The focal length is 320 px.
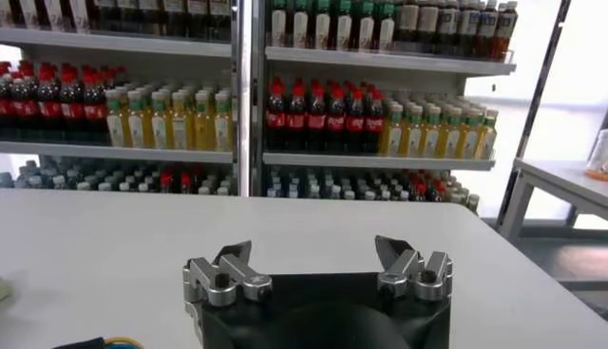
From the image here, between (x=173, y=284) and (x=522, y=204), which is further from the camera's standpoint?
(x=522, y=204)

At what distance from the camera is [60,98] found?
1.041 m

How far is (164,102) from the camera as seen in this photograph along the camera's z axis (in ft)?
3.551

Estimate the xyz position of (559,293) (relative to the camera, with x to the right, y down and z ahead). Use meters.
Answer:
(0.330, 0.151, 0.409)

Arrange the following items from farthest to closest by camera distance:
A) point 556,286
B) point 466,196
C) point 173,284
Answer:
point 466,196 → point 556,286 → point 173,284

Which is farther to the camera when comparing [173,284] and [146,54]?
[146,54]

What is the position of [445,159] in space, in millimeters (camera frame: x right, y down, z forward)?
(514, -70, 1173)

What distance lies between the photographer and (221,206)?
567 millimetres

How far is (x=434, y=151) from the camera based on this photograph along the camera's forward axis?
1.193 metres

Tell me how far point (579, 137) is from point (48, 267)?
2.512 m

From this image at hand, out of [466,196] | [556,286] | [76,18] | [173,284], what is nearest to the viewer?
[173,284]

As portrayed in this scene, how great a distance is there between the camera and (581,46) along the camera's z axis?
1695mm

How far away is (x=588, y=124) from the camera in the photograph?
1868 mm

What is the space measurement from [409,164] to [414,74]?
0.505 metres

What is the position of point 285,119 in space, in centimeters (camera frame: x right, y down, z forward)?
(-7.8, -20.7, 111.7)

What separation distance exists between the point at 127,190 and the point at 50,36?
53.6 centimetres

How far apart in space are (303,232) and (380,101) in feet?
2.500

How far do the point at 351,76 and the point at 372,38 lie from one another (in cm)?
31.3

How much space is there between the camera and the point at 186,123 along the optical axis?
1094mm

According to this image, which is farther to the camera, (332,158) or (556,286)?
(332,158)

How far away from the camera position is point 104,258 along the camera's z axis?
0.411 m

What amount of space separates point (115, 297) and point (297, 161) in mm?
826

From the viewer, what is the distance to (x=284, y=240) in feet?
1.579
